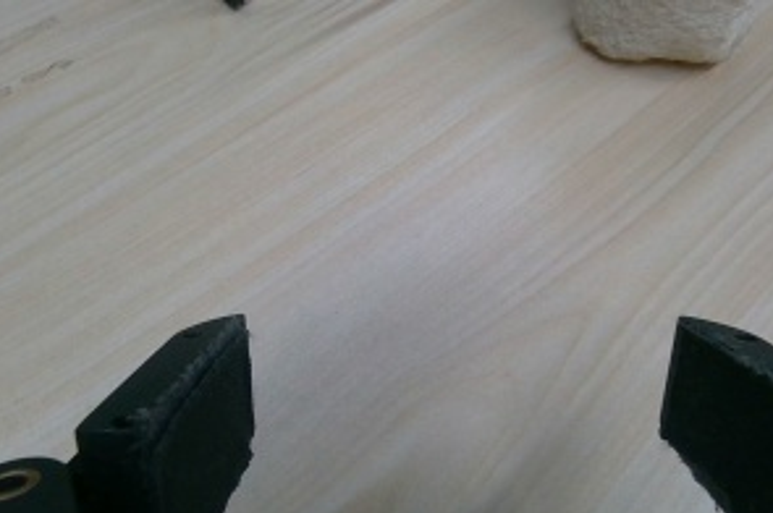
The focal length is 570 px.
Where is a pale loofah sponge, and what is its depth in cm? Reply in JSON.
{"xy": [687, 32], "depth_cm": 19.0}
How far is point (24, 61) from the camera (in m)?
0.209
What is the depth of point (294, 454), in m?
0.143
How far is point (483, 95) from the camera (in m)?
0.200
